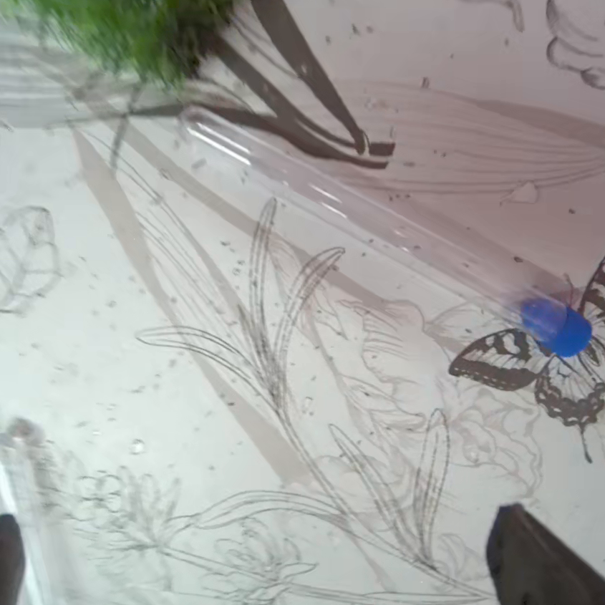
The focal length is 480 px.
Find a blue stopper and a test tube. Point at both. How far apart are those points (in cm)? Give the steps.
Blue stopper: pixel (554, 323), depth ≈ 17.1 cm
Test tube: pixel (521, 290), depth ≈ 18.2 cm
Gap in the image plane ≈ 1.2 cm
Depth gap = 18.2 - 17.1 = 1.1 cm
Distance = √(gap in the image plane² + depth gap²) = √(1.2² + 1.1²) = 1.6 cm
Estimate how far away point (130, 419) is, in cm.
19.1
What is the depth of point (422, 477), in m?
0.19
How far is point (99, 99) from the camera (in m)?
0.18
